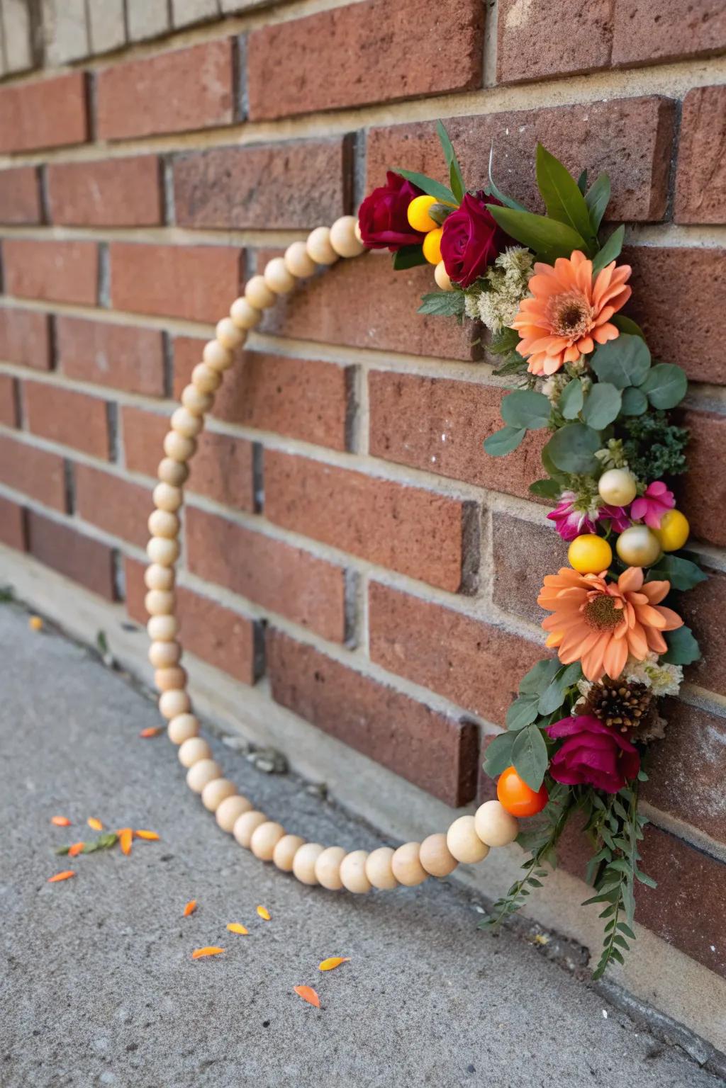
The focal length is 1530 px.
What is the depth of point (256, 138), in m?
1.03
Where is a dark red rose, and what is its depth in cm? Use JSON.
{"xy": [471, 239], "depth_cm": 78.0}
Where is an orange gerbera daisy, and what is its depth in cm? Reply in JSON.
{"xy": [605, 619], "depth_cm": 77.3}
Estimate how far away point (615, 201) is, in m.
0.78
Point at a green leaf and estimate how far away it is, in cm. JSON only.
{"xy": [563, 195], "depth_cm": 77.0}
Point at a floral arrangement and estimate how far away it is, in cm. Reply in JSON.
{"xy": [588, 494], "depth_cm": 77.5}
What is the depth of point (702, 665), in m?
0.79
